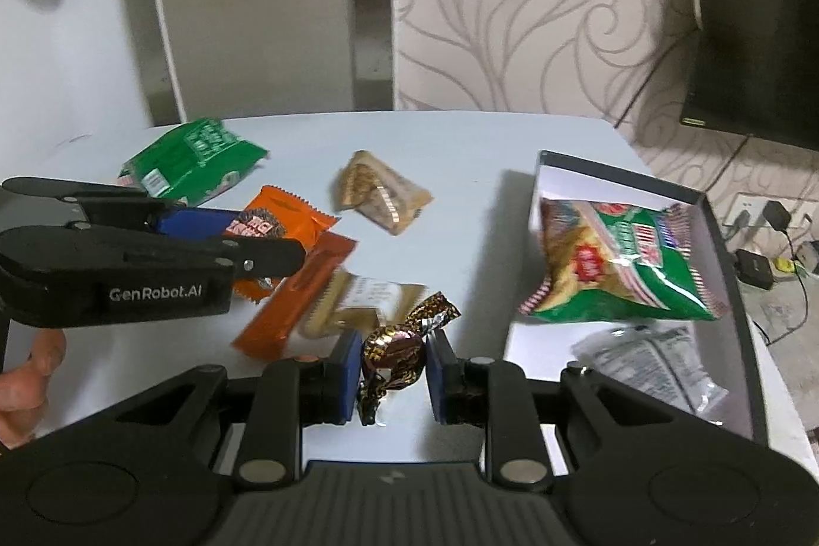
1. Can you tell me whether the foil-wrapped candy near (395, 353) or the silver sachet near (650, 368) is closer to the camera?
the foil-wrapped candy
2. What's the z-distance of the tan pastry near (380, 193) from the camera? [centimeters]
34.9 cm
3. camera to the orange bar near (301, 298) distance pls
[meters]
0.288 m
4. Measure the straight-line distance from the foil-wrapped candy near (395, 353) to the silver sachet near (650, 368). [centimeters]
17.6 cm
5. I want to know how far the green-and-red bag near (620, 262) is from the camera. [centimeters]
23.9 cm
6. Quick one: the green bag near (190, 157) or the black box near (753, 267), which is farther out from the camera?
the black box
